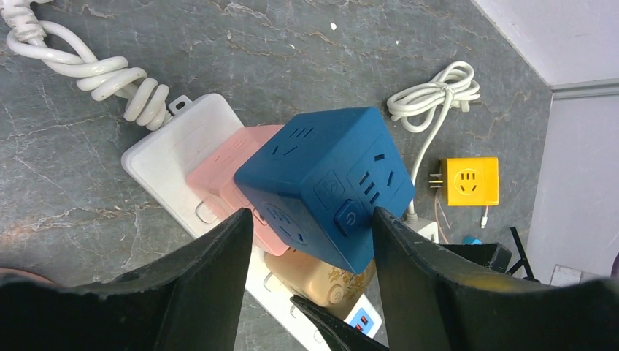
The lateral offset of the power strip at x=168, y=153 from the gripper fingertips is 91 mm to the left.
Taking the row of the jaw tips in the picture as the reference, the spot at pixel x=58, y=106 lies above it.
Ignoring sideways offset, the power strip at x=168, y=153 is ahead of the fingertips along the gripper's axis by 59 mm.
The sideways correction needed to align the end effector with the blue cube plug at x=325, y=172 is 6 mm to the right.
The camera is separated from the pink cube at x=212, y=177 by 188 mm.
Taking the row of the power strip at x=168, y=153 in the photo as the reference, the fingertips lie below it.
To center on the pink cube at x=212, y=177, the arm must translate left.
